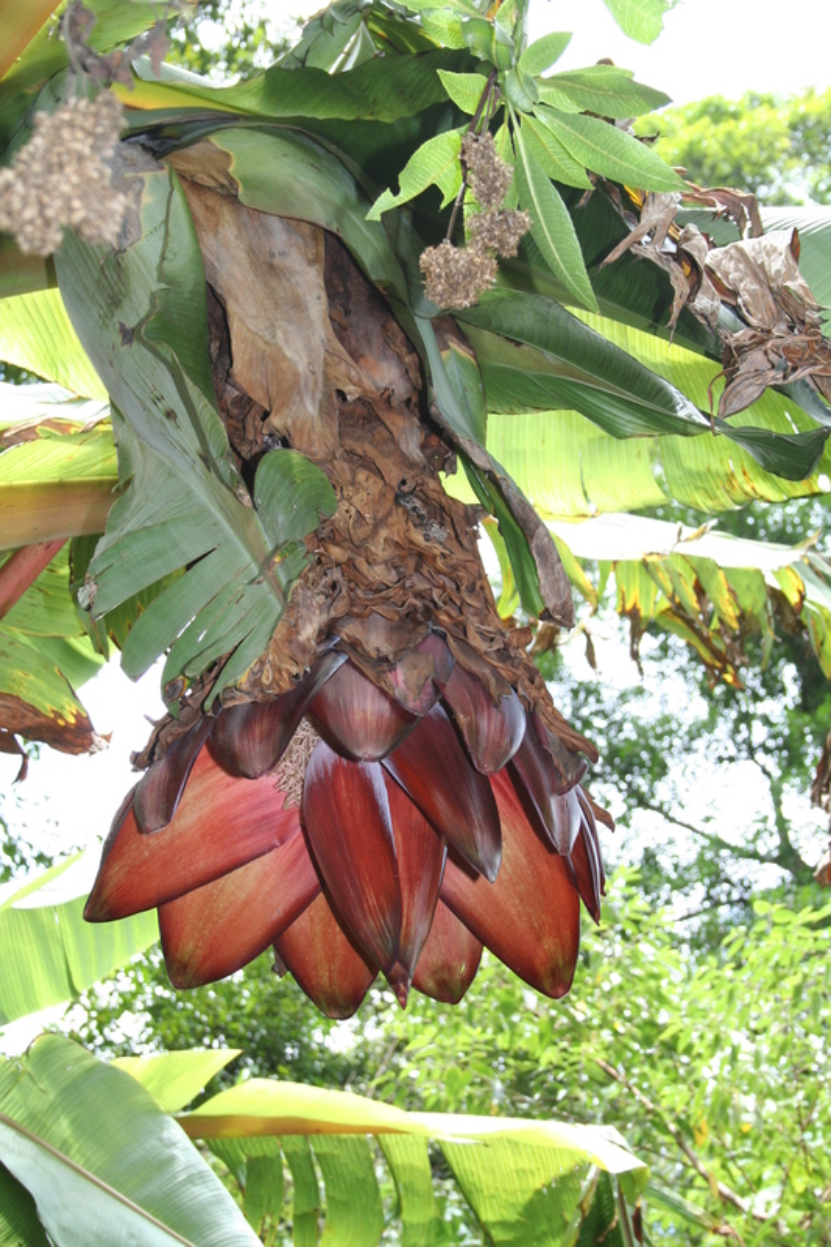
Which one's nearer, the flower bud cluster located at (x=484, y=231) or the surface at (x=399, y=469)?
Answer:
flower bud cluster located at (x=484, y=231)
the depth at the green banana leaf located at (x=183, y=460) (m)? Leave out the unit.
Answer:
1.35
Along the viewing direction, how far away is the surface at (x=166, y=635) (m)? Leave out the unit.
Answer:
1.38
